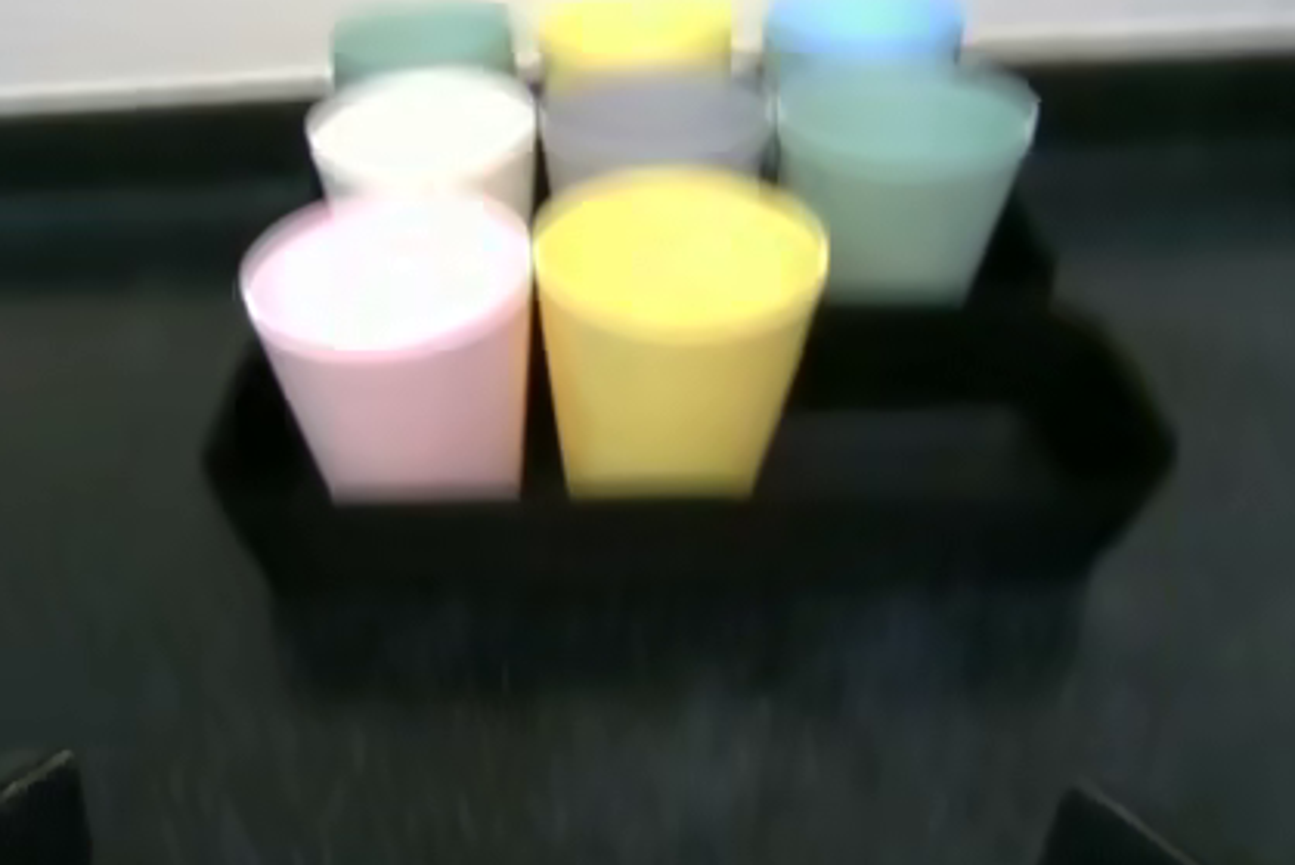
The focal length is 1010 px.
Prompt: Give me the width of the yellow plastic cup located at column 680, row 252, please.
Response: about 6.6 cm

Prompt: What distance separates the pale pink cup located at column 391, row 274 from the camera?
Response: about 28.0 cm

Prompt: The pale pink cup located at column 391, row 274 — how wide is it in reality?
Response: about 6.7 cm

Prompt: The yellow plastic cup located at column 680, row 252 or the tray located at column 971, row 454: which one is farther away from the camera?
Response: the tray

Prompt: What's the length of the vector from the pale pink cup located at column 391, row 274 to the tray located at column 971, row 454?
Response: about 19.1 cm

